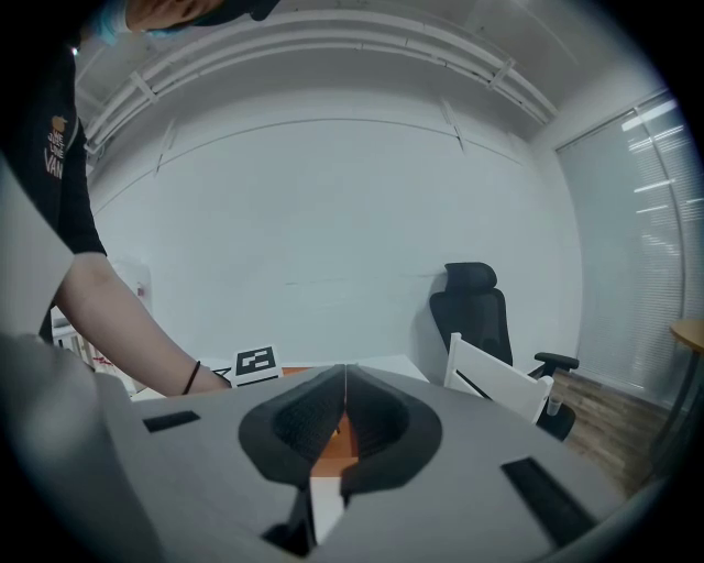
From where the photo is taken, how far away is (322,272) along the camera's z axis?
84.5cm

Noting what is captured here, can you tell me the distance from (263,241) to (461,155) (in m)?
1.50

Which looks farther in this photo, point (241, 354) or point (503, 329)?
point (503, 329)

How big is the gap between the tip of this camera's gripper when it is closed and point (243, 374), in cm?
15.1

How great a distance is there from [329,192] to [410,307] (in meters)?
0.78

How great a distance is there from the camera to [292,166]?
82.3 cm

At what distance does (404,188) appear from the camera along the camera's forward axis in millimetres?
889

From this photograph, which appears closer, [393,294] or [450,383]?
[450,383]

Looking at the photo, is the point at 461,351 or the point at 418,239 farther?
the point at 418,239

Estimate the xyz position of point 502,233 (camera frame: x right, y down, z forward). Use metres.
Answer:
(1.118, -0.356, 0.963)

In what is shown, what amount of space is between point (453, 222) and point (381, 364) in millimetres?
932

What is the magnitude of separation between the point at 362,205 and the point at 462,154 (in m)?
0.96

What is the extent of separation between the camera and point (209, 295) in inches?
30.80

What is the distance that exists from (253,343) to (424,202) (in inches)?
50.32

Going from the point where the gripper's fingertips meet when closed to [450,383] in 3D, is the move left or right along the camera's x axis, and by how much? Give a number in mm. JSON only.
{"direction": "right", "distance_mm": 367}

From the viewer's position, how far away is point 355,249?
86.1 cm

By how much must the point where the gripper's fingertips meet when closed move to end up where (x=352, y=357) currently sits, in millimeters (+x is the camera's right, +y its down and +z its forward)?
(10, 365, 752)

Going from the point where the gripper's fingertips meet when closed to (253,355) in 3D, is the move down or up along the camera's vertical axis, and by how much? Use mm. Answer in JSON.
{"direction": "down", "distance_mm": 54}

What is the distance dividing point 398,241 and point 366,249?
18.7 centimetres

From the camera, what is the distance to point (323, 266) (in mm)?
845

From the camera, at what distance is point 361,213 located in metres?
0.86

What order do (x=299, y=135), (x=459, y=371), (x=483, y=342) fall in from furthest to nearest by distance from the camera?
1. (x=299, y=135)
2. (x=483, y=342)
3. (x=459, y=371)

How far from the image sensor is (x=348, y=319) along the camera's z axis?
0.86 m

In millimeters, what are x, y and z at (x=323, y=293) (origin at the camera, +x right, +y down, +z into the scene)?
(-144, 60, 845)

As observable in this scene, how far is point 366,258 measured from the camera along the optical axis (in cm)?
86.8

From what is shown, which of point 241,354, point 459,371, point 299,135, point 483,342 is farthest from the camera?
point 299,135

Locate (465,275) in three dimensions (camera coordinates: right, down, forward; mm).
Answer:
(621, -33, 803)
